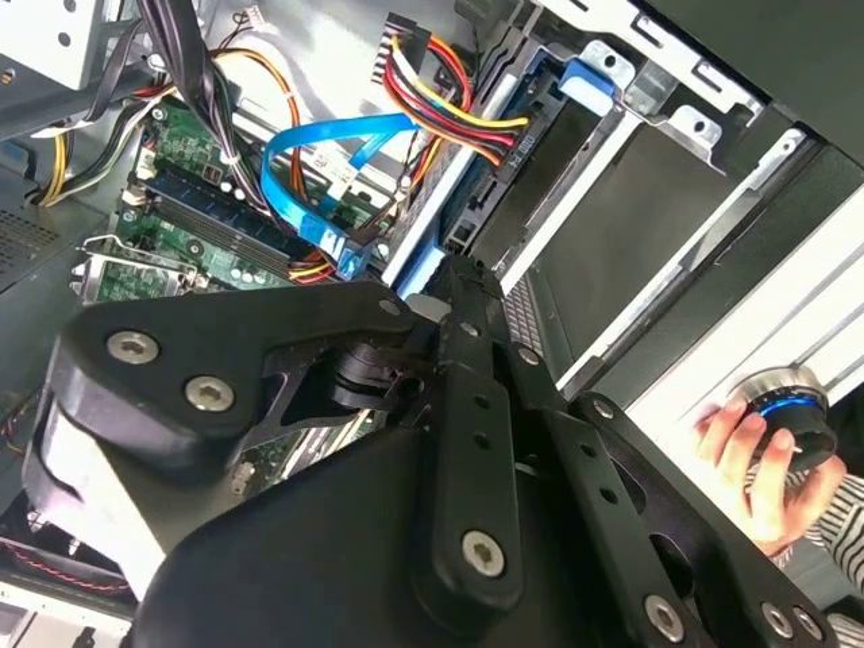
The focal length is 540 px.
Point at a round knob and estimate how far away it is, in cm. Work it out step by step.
Location: (790, 404)
Edge pixels: (765, 369), (810, 467)
Span in pixels = sqrt((810 - 765)^2 + (467 - 369)^2) = 108 px
Physical span: about 7.6 cm
Distance from the camera = focal length * physical span / span in pixels = 540 * 7.6 / 108 = 38.0 cm
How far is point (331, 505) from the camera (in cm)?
6.7
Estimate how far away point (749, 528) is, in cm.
39.7
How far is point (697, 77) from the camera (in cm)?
14.9
